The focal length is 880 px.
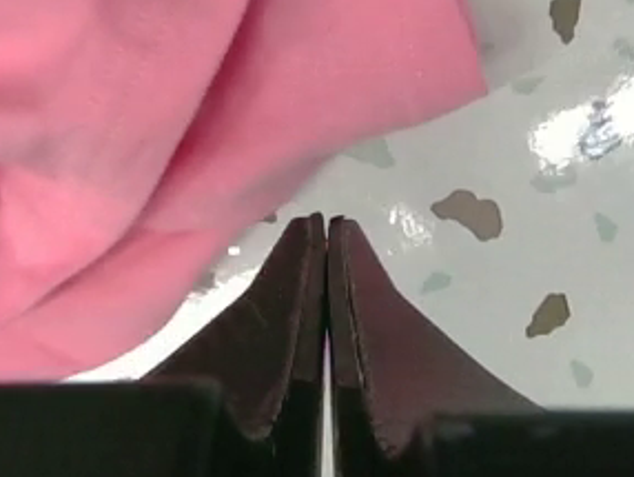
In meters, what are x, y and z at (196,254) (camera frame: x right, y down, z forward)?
(-0.034, 0.004, 0.249)

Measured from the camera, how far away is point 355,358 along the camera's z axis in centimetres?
8.8

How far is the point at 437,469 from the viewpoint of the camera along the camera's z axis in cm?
3.5

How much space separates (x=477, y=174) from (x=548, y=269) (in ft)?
0.107

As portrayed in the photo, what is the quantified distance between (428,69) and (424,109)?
0.010 metres

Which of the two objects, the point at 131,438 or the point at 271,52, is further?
the point at 271,52

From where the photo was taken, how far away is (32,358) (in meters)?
0.270

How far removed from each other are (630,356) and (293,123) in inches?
4.41

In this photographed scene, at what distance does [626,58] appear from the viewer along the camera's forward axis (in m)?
0.215

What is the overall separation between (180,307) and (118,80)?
0.276ft

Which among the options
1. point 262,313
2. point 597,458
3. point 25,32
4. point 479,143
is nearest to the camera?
point 597,458

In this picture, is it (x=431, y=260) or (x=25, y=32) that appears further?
(x=431, y=260)

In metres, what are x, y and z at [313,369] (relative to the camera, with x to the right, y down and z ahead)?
(0.000, 0.013, 0.088)

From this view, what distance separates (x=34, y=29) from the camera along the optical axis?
0.205m

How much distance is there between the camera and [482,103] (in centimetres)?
22.5

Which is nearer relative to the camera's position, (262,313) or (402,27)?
(262,313)

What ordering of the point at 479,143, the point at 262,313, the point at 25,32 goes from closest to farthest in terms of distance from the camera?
the point at 262,313, the point at 25,32, the point at 479,143

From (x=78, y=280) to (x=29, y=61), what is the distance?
0.239 feet

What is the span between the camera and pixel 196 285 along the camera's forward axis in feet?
0.836

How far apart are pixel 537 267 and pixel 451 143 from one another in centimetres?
4.1

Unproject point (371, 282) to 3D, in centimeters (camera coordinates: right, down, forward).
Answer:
(0.7, 0.5, 11.1)

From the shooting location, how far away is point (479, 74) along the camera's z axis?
0.216 m

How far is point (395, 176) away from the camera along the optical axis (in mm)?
235
